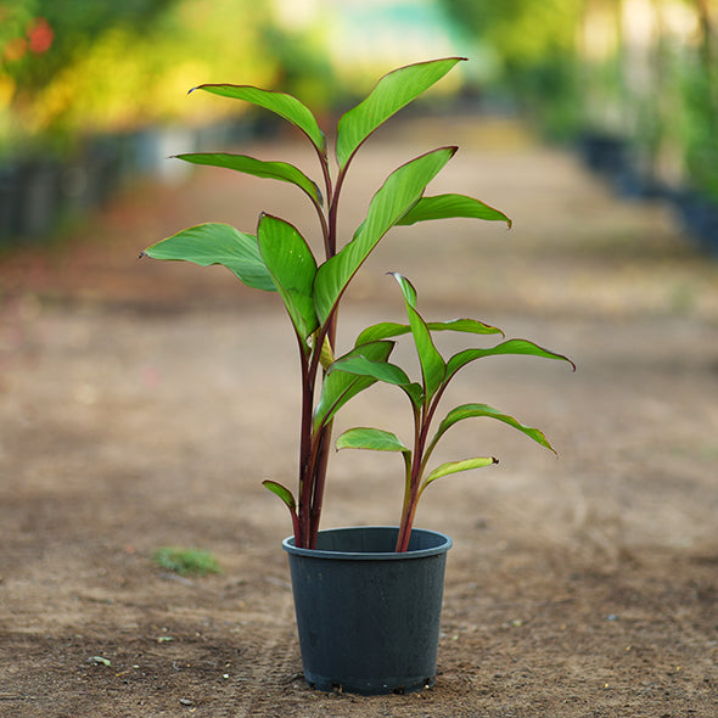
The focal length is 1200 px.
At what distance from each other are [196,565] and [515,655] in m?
1.33

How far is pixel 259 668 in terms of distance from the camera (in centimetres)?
344

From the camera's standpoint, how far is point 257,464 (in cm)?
606

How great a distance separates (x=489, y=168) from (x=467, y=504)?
897 inches

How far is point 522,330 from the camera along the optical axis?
997 centimetres

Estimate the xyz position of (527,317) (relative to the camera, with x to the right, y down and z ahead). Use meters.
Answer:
(1.50, -0.37, 10.65)

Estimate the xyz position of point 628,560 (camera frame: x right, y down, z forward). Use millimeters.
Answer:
(1036, 774, 4606)

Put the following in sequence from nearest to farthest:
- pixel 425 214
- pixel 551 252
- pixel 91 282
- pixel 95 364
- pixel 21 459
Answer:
1. pixel 425 214
2. pixel 21 459
3. pixel 95 364
4. pixel 91 282
5. pixel 551 252

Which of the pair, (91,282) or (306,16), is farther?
(306,16)

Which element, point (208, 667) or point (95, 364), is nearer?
point (208, 667)

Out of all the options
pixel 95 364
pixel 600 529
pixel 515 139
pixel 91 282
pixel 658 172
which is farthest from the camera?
pixel 515 139

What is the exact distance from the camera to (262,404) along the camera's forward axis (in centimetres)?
744

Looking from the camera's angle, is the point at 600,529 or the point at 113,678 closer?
the point at 113,678

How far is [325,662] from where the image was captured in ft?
10.5

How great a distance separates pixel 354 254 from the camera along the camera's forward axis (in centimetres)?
300

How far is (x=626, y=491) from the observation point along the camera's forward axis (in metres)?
5.59

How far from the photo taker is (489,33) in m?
43.3

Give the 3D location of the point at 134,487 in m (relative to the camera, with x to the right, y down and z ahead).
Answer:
(-1.04, 0.59, 5.53)

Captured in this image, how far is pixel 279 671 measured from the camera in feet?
11.2

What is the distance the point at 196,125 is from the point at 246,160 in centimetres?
2964

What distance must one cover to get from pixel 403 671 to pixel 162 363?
5.70 meters

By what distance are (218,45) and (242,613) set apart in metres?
28.9

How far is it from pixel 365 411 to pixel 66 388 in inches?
76.7
